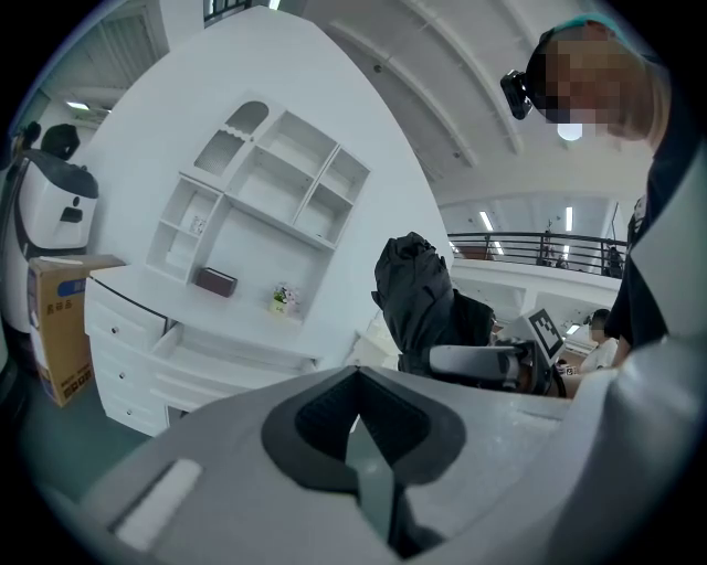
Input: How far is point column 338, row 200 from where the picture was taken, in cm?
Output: Depth: 99.7 cm.
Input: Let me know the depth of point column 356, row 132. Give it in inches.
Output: That's 44.9 in.
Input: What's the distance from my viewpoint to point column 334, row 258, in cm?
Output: Its depth is about 100.2 cm.
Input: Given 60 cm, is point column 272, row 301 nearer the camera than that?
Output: Nope.
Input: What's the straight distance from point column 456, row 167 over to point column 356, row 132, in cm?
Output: They're about 489.3 cm apart.
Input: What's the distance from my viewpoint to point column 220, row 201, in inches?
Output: 25.6 in or so.
